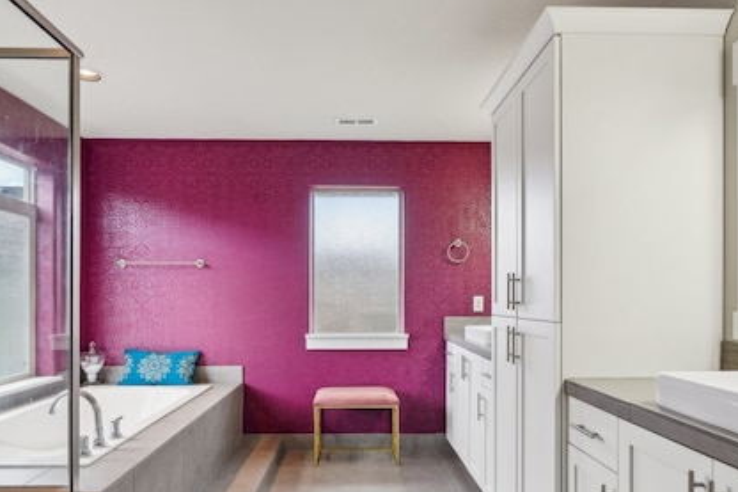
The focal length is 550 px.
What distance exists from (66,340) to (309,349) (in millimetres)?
2386

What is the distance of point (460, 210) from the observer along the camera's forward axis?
4.41 m

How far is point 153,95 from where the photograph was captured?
3.48 meters

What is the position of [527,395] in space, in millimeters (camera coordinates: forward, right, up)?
(2142, 633, -598)

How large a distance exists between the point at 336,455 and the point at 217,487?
1.15 metres

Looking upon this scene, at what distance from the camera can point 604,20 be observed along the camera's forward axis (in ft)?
6.30

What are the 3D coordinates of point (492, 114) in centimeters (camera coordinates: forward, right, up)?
(277, 61, 64)

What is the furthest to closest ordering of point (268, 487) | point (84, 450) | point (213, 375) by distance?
point (213, 375) → point (268, 487) → point (84, 450)

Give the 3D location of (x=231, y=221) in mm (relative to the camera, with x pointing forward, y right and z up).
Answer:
(4343, -1090, 186)

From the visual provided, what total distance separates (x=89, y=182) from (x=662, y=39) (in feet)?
13.2

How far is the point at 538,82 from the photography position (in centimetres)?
208

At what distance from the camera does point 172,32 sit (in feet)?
8.84

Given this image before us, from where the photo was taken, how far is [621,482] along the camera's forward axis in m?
1.47

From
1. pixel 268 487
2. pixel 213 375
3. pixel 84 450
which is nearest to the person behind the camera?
pixel 84 450

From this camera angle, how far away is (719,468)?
43.5 inches

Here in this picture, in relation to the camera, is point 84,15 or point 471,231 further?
point 471,231

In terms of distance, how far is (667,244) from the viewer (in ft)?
6.23

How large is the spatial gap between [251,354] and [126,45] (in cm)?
237

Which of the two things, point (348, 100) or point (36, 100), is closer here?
point (36, 100)

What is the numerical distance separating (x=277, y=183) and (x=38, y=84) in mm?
2161

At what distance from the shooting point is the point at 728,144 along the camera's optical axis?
1.92 metres

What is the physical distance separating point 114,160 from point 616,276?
3.87 metres

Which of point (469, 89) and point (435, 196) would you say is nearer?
point (469, 89)
